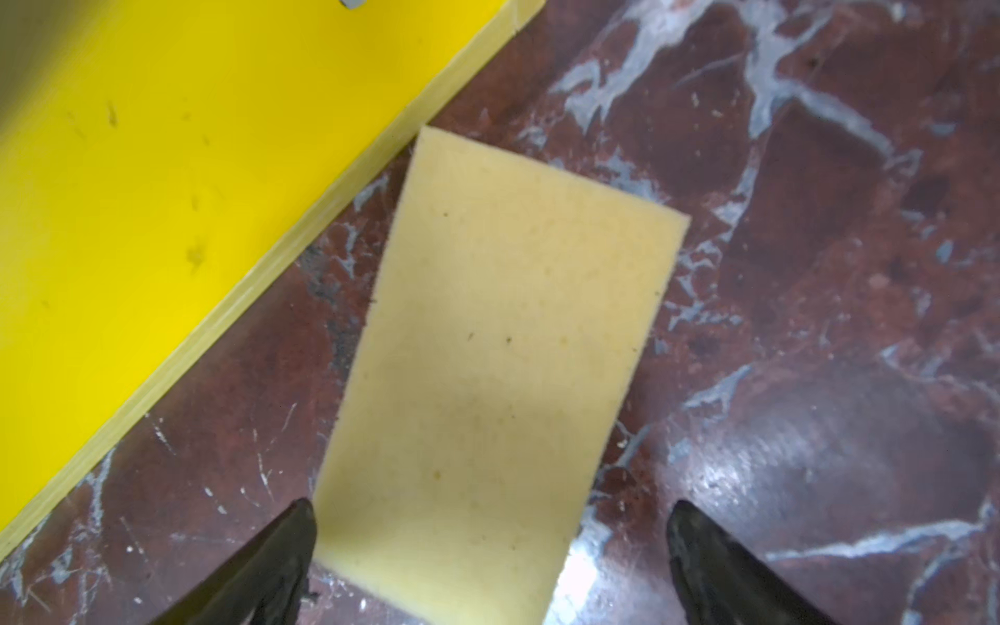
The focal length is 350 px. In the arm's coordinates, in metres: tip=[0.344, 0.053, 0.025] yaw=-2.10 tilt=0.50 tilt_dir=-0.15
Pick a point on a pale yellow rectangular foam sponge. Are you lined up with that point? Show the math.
Pale yellow rectangular foam sponge: pixel (529, 259)
Spot straight below the gripper: (482, 516)
Gap right in the image: about 0.013 m
Gap up in the image: about 0.063 m
Image right, in the arm's axes = (cos(yaw), sin(yaw)) = (cos(-2.10), sin(-2.10)) = (-0.505, -0.863)
Image up, in the arm's axes = (-sin(yaw), cos(yaw)) = (0.863, -0.505)
Move = gap right * image right + gap up * image up = 0.013 * (-0.505, -0.863) + 0.063 * (0.863, -0.505) = (0.048, -0.043) m
Target = tip + move = (0.344, 0.053) + (0.048, -0.043) = (0.392, 0.010) m
Distance to move = sqrt(0.048^2 + (-0.043)^2) = 0.064 m
Lined up (within 0.02 m)? 0.064 >= 0.02, so no
